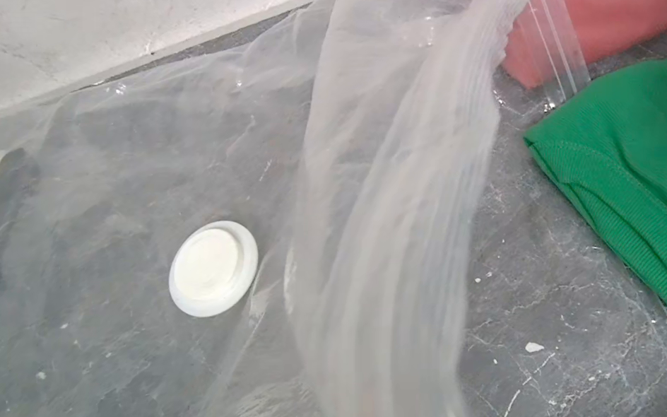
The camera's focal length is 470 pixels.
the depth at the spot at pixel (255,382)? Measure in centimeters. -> 26.1cm
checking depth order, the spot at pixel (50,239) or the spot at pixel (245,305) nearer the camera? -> the spot at pixel (245,305)
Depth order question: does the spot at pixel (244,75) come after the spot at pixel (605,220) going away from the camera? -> yes
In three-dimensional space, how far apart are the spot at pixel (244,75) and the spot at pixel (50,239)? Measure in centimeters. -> 16.9cm
